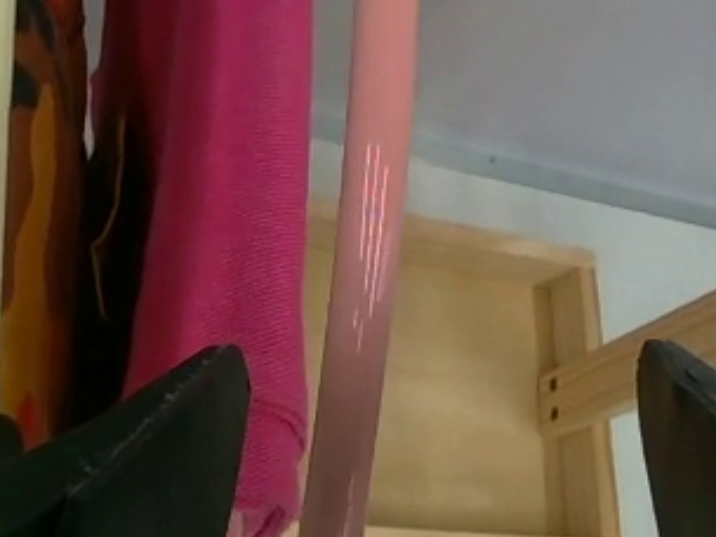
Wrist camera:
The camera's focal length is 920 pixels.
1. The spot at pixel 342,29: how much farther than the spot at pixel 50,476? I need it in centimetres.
56.6 cm.
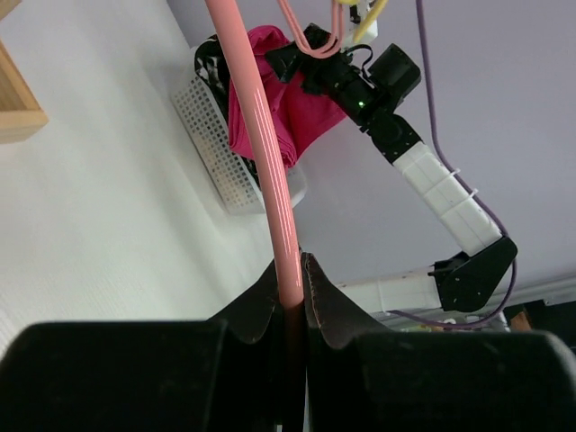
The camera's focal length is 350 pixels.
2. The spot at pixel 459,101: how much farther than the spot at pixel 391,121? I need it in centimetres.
20.0 cm.
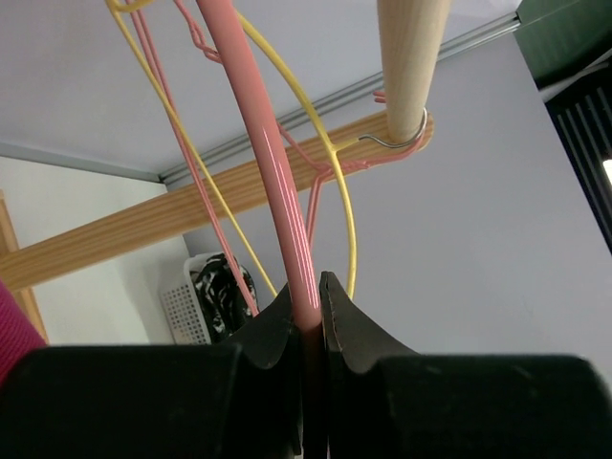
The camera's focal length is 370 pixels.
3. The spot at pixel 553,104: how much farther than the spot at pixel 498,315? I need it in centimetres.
173.3 cm.
